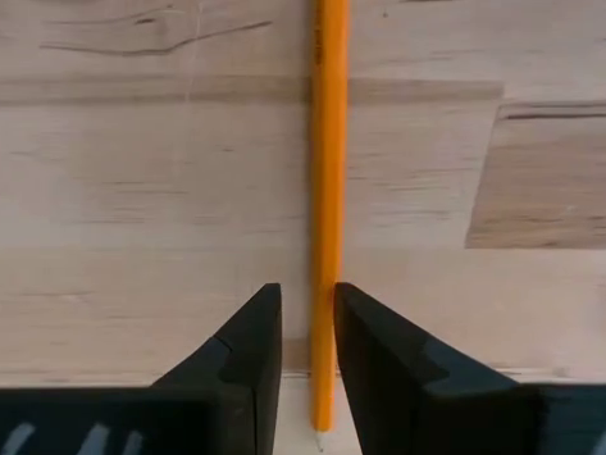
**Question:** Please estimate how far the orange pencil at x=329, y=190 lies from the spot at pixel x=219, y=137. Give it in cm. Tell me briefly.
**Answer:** 3.0 centimeters

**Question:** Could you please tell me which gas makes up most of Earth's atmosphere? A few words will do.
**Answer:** Mostly nitrogen gas

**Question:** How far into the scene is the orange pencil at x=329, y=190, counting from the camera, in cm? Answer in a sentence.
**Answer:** That's 10.4 centimeters.

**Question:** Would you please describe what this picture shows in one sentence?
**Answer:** A dark two-fingered gripper is positioned around one end of a slim orange stick, which looks like a pencil, on a light wooden surface.

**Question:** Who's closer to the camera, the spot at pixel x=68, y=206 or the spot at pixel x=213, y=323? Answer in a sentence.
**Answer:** The spot at pixel x=68, y=206 is nearer.

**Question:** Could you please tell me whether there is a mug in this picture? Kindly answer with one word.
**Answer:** No

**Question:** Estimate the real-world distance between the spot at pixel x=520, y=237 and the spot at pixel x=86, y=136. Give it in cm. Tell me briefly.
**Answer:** About 11.8 centimeters, straight-line.

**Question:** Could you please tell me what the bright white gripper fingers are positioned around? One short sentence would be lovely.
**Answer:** The gripper fingers are actually black, and they are around a slim orange stick.

